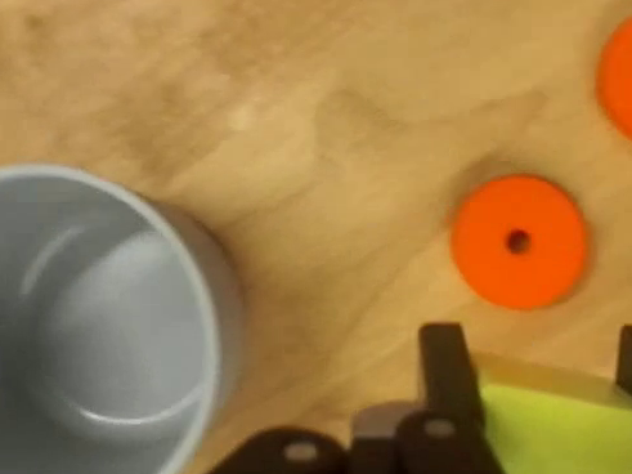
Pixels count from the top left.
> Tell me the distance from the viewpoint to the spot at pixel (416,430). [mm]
125 mm
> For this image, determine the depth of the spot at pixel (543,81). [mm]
263 mm
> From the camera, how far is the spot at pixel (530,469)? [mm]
145 mm
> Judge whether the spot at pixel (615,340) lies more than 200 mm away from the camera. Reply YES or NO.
YES
